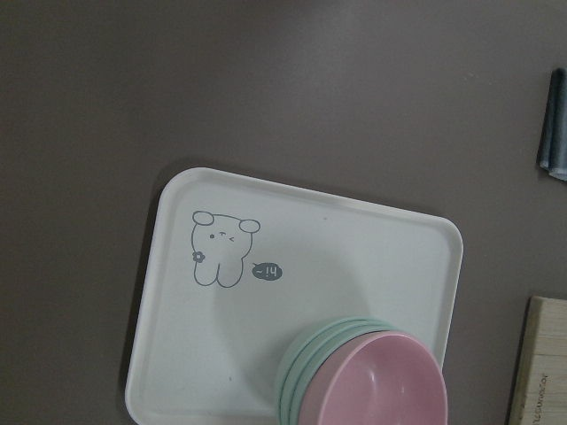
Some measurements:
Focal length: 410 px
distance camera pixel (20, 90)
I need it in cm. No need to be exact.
Its depth is about 30 centimetres.
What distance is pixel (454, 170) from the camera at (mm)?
I'd estimate 434 millimetres.
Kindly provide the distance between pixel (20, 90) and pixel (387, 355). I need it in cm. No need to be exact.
approx 35 centimetres
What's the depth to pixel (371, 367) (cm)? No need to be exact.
Approximately 35 centimetres.
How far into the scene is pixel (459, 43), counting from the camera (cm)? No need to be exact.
Pixel (459, 43) sits about 43 centimetres away.
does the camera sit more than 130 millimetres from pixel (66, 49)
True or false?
True.
